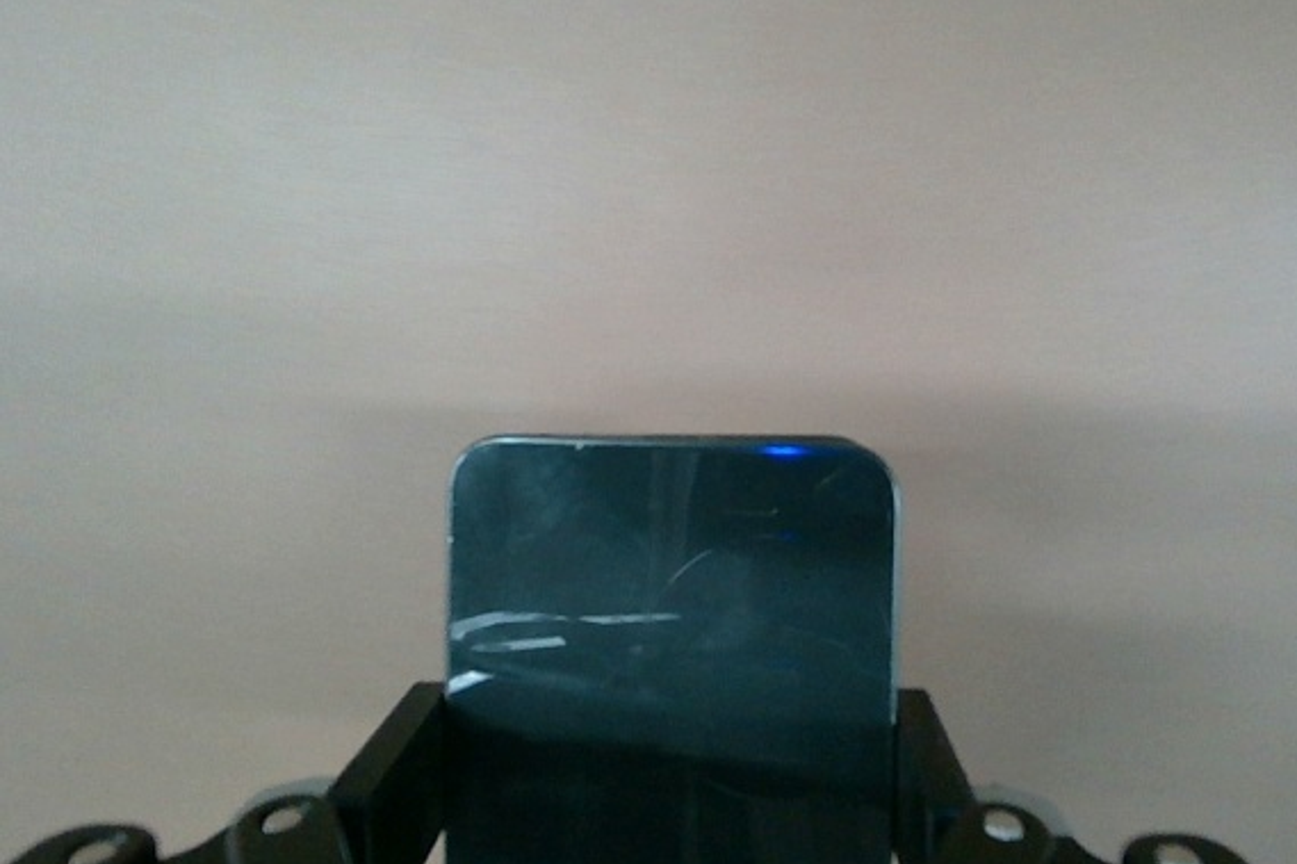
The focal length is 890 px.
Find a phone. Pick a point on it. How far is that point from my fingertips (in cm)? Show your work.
Where the fingertips would meet: at (677, 721), depth ≈ 16.4 cm
Phone: at (671, 623), depth ≈ 14.8 cm
Forward = object depth - fingertip depth = 14.8 - 16.4 = -1.6 cm
Right of the fingertips ≈ 0.0 cm
Down from the fingertips ≈ -2.2 cm
Straight-line distance = √(forward² + right² + down²) = √((-1.6)² + 0.0² + (-2.2)²) = 2.7 cm
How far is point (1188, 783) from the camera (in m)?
0.25
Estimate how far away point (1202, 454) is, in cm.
23.7
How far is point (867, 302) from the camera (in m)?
0.23
